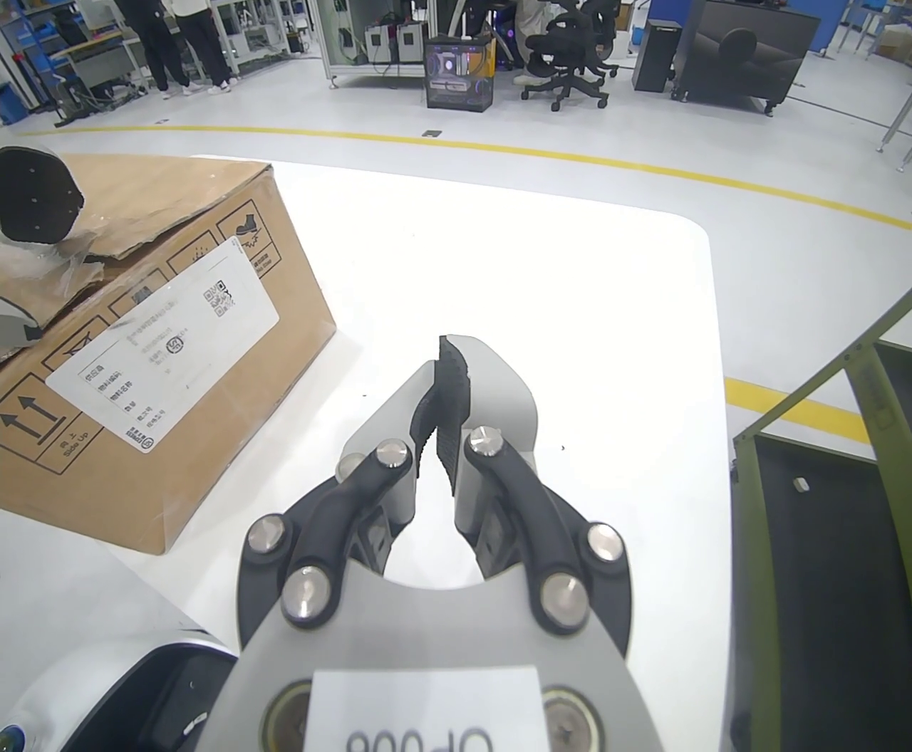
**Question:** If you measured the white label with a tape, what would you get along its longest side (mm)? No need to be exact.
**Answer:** From one end to the other, the white label is roughly 122 mm.

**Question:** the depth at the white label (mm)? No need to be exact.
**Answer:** Seen from the camera, the white label lies at a depth of 186 mm.

